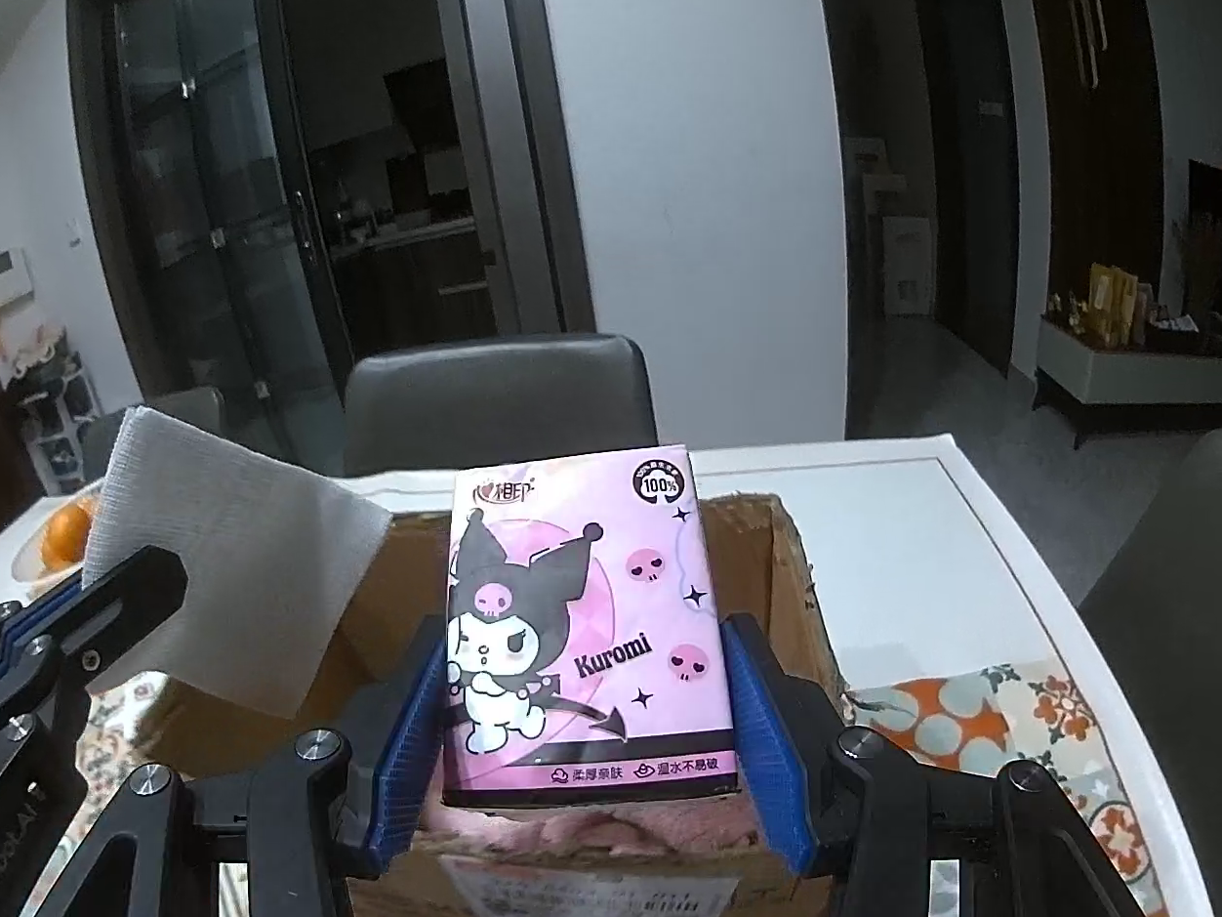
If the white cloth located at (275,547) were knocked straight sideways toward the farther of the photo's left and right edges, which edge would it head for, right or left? Right
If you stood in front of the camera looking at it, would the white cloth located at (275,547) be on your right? Yes
